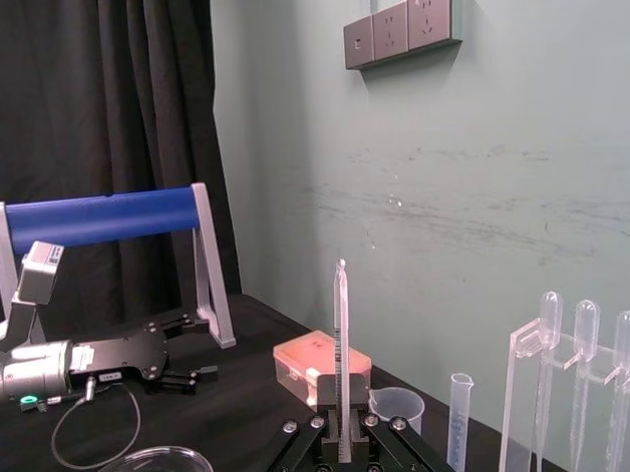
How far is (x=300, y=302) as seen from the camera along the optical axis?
128.0 centimetres

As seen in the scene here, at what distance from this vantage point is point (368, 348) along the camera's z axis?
1.038 m

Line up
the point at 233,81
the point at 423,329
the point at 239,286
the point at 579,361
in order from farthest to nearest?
the point at 233,81 > the point at 239,286 > the point at 423,329 > the point at 579,361

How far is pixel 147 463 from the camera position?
28.7 centimetres

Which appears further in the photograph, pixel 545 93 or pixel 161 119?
pixel 161 119

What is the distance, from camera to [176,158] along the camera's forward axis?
969 mm

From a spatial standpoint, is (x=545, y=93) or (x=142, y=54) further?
(x=142, y=54)

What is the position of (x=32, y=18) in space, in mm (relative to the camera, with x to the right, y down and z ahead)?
(-751, -579, 1059)

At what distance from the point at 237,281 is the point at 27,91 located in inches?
30.34

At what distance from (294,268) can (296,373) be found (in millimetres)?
758

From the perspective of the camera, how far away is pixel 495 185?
67.0cm

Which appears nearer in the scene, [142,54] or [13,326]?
[13,326]

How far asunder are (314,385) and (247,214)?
1047 millimetres

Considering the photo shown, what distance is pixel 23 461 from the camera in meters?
0.447

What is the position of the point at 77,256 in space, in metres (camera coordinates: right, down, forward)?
(-0.676, 0.057, 1.120)

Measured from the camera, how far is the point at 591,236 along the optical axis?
565 millimetres

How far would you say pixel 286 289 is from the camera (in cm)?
133.8

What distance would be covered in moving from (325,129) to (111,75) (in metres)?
0.580

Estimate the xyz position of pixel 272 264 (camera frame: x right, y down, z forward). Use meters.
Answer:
(-0.149, 0.099, 1.383)

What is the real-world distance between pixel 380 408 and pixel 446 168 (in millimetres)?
477

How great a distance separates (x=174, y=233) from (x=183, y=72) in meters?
0.399

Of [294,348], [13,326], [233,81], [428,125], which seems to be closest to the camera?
[13,326]

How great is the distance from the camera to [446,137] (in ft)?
2.387
